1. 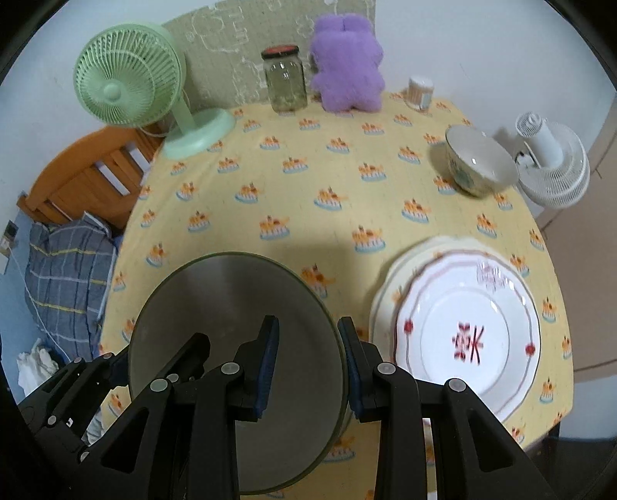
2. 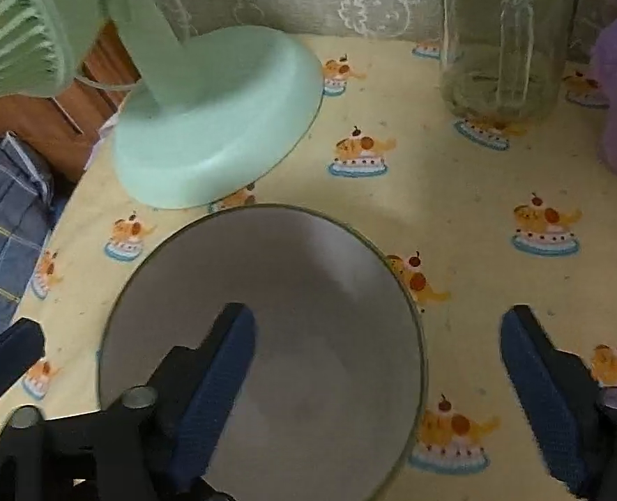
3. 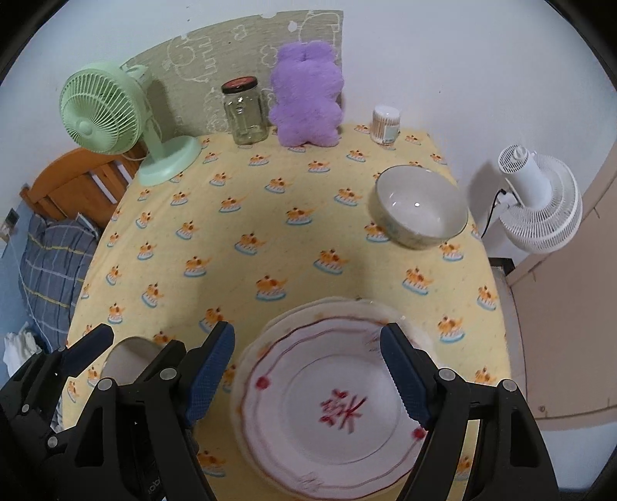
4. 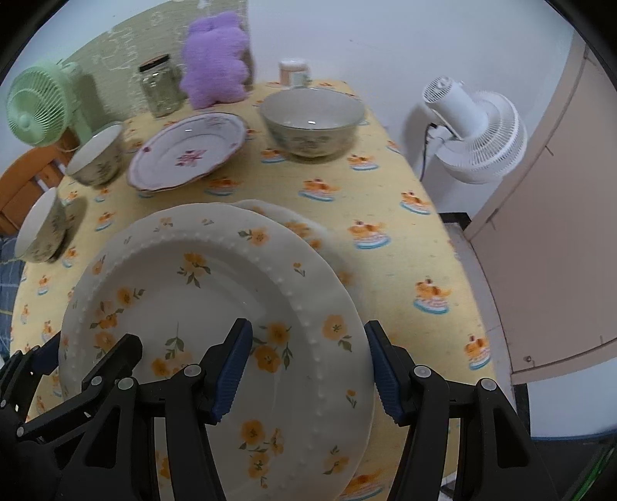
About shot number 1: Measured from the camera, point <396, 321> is 7.2 inches away.
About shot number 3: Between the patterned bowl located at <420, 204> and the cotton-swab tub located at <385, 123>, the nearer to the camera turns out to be the patterned bowl.
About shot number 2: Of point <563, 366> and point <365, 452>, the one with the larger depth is point <365, 452>.
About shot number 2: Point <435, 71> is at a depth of 10.6 inches.
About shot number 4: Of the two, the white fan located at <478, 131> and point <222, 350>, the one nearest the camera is point <222, 350>.
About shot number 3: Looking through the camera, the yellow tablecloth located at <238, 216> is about 13.8 inches away.
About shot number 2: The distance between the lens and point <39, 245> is 27.1 inches.
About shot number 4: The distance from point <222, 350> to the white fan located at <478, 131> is 24.9 inches.
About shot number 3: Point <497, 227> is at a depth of 30.8 inches.
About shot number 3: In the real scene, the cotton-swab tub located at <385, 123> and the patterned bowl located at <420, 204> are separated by 8.1 inches, point to point.
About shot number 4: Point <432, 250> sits 9.0 inches from the camera.
